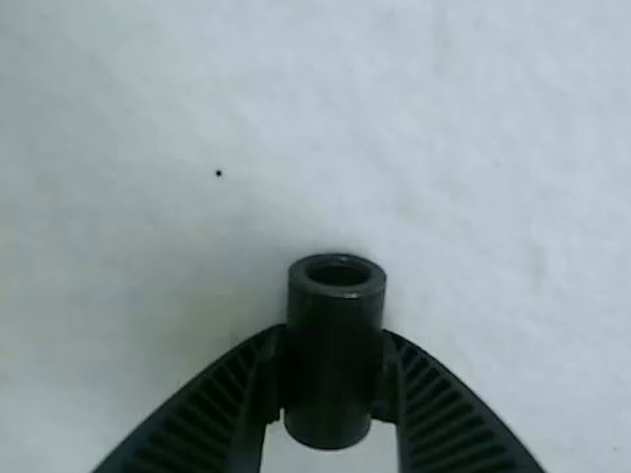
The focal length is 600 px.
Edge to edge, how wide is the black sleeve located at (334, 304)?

21 millimeters.

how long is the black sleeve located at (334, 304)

46 millimeters.

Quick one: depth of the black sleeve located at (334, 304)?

123 millimeters.

